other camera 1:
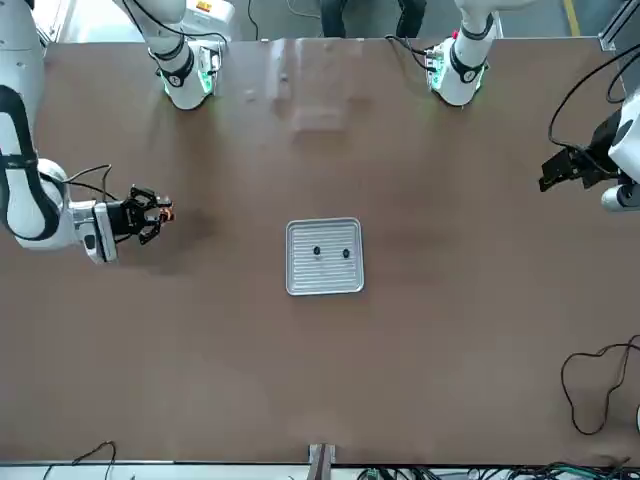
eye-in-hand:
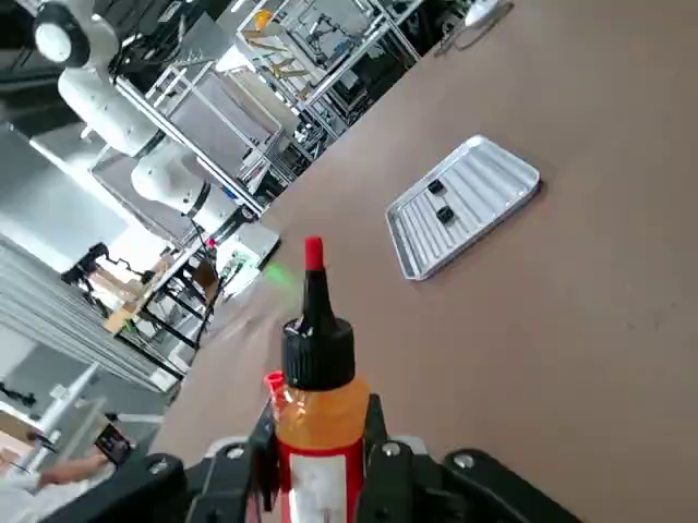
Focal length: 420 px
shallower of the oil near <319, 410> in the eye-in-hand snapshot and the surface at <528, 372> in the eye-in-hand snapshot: The oil near <319, 410> in the eye-in-hand snapshot.
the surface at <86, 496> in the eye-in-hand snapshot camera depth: 9.2 centimeters.
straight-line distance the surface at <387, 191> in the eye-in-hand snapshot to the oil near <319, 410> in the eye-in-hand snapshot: 75.9 centimeters.
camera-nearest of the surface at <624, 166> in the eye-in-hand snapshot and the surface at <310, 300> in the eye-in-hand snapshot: The surface at <310, 300> in the eye-in-hand snapshot.
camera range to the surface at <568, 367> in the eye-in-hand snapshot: 30.3 centimeters.
